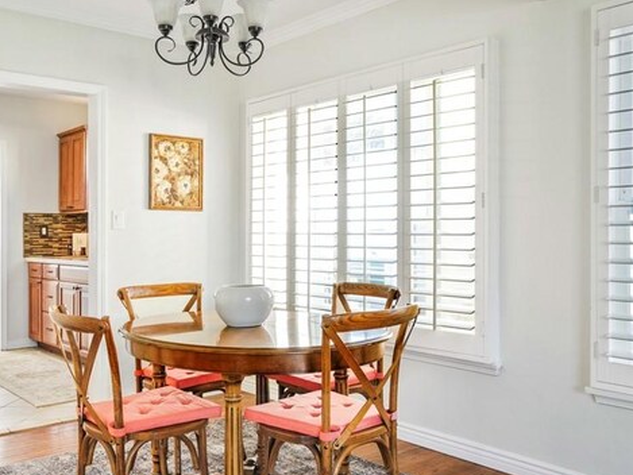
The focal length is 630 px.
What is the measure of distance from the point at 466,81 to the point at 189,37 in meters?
1.40

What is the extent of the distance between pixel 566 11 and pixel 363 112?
1275mm

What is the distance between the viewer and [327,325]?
2.17m

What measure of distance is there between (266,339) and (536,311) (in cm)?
136

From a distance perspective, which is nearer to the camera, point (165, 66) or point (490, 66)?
point (490, 66)

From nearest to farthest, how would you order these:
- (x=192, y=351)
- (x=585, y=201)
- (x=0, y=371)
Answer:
1. (x=192, y=351)
2. (x=585, y=201)
3. (x=0, y=371)

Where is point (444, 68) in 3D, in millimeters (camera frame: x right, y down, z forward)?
(676, -893, 3323)

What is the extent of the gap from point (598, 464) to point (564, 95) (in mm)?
1647

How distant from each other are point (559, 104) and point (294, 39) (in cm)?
208

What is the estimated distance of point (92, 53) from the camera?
416 centimetres

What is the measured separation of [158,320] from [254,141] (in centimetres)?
201

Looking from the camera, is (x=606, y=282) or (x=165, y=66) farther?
(x=165, y=66)

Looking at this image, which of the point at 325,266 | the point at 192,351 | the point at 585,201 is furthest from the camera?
the point at 325,266

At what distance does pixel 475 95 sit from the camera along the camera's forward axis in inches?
125

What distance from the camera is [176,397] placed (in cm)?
262

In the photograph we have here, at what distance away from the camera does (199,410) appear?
2499 mm

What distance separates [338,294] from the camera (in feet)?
11.3

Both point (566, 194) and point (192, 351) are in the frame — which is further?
point (566, 194)

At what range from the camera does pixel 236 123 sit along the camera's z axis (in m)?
4.84

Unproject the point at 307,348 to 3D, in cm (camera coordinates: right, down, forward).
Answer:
(-3, 40, 230)

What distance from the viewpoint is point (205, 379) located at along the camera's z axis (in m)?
3.04

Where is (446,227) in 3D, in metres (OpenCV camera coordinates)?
(0.68, -0.05, 3.31)

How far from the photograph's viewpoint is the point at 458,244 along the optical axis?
3248mm
